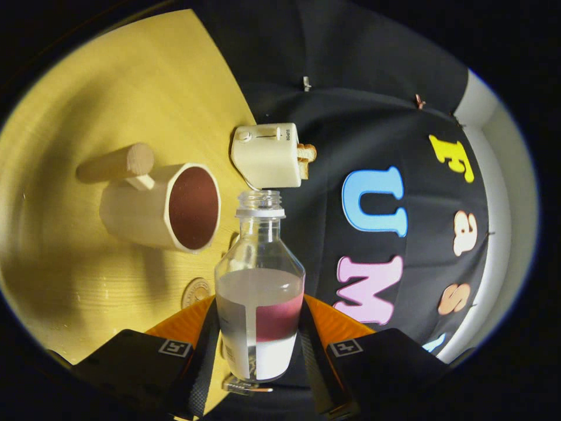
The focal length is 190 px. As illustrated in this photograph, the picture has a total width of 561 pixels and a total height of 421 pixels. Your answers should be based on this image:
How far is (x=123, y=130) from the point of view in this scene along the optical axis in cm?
14.8

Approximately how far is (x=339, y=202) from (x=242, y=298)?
0.724 m

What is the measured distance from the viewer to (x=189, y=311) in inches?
3.87

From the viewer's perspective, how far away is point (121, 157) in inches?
2.71

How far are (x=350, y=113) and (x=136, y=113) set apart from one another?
1.042 metres

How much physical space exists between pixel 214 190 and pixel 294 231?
615 millimetres

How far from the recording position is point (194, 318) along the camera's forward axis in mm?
91

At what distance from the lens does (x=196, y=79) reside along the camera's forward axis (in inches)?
11.86

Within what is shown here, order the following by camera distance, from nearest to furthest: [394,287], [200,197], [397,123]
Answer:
1. [200,197]
2. [394,287]
3. [397,123]

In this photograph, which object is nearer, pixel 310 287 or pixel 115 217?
pixel 115 217

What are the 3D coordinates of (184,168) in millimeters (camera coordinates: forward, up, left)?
(115, 34, 64)

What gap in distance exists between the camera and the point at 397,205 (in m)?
0.727

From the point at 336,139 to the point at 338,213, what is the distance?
41.7cm

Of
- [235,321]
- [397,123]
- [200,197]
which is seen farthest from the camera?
[397,123]

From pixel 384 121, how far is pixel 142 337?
3.987 ft

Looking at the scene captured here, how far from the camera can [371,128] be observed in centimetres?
84.1

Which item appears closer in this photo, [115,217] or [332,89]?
[115,217]

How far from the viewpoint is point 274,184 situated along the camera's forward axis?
1.855ft

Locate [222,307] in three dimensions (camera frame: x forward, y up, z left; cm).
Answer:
(10.0, -6.9, 3.4)

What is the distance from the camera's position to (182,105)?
10.33 inches

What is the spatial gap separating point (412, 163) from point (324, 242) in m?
0.650

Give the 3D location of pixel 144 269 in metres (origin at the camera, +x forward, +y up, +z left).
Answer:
(0.172, -0.079, 0.158)
